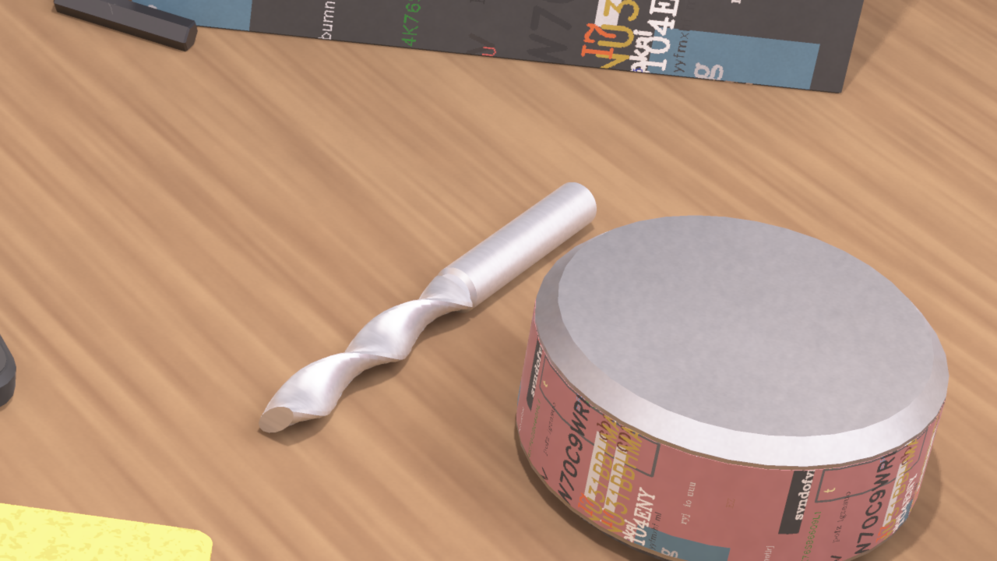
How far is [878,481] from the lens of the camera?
529 mm

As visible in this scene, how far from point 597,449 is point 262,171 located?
0.143 metres

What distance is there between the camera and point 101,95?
65.4 centimetres

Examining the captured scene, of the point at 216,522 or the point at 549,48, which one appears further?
the point at 549,48

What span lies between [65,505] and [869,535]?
6.22 inches

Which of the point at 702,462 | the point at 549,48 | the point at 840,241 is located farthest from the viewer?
the point at 549,48

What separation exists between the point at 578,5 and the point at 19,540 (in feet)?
0.890

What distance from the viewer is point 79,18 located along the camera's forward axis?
2.239 feet

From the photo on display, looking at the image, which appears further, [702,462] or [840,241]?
[840,241]

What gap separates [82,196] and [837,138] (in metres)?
0.195

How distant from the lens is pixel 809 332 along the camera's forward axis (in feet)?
1.798

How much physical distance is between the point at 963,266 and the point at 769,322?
111mm

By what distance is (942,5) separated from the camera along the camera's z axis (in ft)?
2.486

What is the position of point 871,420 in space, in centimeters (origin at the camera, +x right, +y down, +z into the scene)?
(7.2, 2.7, 52.6)

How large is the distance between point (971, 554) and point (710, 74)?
0.189 m

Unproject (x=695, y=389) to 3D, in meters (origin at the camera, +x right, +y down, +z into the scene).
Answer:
(0.038, 0.021, 0.526)

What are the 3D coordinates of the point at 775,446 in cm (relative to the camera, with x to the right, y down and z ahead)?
(5.3, 3.2, 51.6)

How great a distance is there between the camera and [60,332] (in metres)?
0.572

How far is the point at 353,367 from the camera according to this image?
562 millimetres

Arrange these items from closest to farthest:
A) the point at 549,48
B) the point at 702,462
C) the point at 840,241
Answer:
1. the point at 702,462
2. the point at 840,241
3. the point at 549,48

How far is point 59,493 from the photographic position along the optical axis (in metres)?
0.528

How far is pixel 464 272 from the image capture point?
59.3 centimetres
